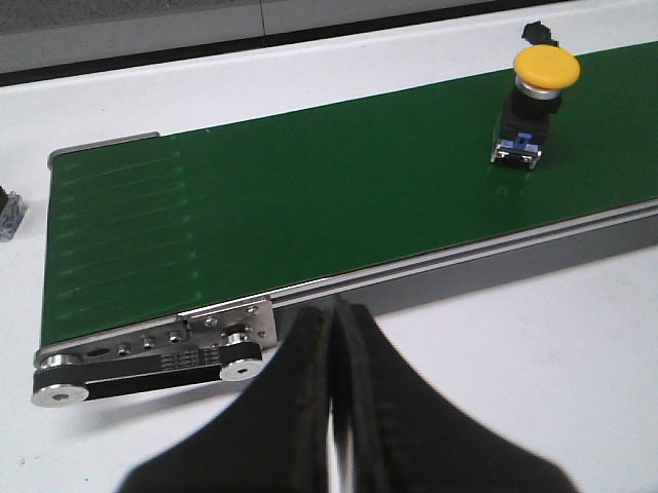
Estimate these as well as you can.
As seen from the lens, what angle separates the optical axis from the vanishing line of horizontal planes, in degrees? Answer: 56
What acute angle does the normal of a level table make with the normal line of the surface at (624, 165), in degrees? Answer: 5
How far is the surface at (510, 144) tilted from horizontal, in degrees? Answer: 87
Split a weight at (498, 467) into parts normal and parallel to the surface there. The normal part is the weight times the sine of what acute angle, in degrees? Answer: 40
